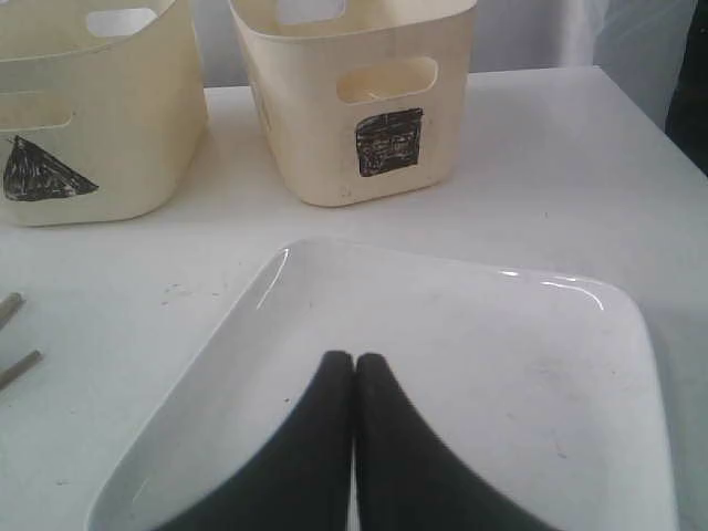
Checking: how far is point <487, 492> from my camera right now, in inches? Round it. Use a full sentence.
The z-distance from the camera to point <487, 492> is 3 inches.

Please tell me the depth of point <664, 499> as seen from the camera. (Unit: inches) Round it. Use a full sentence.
Looking through the camera, point <664, 499> is about 10 inches away.

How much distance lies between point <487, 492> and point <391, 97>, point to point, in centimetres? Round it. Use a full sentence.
As the crow flies, point <487, 492> to point <391, 97> is 38 centimetres.

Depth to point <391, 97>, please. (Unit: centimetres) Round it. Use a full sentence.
From the lens, point <391, 97> is about 42 centimetres away.

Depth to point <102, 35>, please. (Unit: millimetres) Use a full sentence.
Measured from the camera, point <102, 35> is 606 millimetres away.

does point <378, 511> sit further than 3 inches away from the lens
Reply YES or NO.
NO

